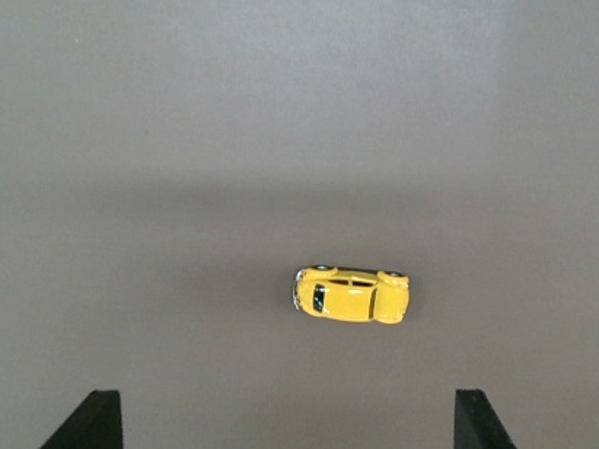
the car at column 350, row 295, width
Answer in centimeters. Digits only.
4.8
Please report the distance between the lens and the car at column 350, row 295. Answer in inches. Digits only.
20.1
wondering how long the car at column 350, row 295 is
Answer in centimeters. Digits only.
10.9
